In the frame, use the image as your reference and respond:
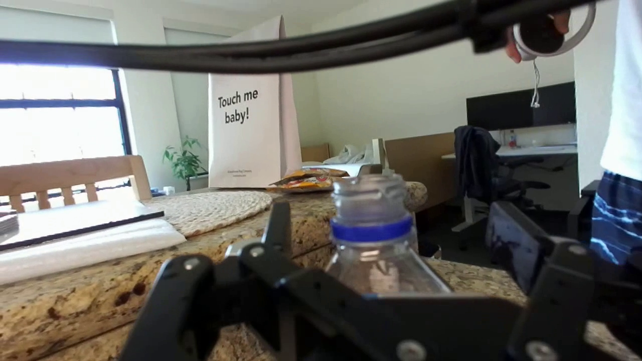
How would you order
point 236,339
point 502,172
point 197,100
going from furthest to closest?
1. point 197,100
2. point 502,172
3. point 236,339

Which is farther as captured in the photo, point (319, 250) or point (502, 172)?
point (502, 172)

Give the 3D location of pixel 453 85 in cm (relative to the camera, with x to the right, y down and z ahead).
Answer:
(146.8, -107.8, 416.0)

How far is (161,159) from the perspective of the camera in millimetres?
4000

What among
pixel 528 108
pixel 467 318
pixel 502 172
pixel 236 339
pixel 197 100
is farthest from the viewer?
pixel 197 100

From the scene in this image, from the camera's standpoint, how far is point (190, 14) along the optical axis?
13.611 ft

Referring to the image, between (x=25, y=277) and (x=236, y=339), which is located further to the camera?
(x=236, y=339)

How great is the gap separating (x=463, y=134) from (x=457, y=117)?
143.1 centimetres

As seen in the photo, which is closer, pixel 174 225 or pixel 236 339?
pixel 236 339

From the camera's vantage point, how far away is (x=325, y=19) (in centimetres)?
494.4

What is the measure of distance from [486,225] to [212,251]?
3.69m

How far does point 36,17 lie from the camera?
3224 millimetres

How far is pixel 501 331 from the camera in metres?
0.08

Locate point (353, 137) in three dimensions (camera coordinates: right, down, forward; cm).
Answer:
(41.4, -60.9, 507.7)

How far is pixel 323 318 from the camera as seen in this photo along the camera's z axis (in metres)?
0.08

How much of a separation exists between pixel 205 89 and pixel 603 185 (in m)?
4.19

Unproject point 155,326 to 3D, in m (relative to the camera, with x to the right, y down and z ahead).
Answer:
(-0.038, 0.033, 0.084)

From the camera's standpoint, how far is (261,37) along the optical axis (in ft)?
2.16

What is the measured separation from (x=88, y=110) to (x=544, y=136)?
14.938 ft

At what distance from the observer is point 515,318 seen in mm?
84

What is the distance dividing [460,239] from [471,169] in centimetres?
76.7

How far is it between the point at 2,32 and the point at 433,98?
4170 mm

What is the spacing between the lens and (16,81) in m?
3.23
